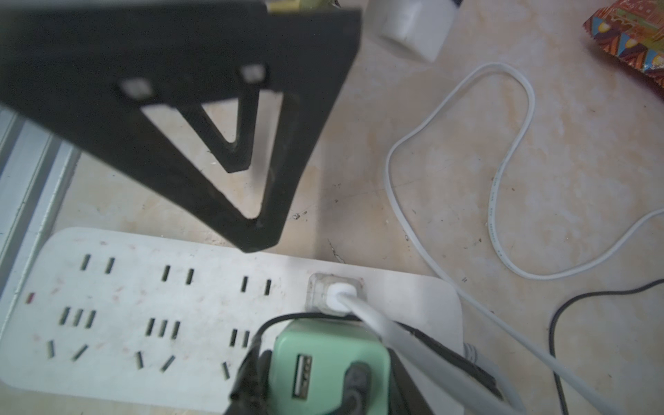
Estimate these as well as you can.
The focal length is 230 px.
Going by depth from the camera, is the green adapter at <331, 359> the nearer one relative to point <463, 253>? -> yes
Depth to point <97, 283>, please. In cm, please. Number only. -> 12.8
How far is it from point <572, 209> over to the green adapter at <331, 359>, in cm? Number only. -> 22.3
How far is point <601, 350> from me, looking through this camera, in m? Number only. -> 0.155
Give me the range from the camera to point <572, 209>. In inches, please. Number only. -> 7.1
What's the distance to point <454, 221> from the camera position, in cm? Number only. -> 17.2
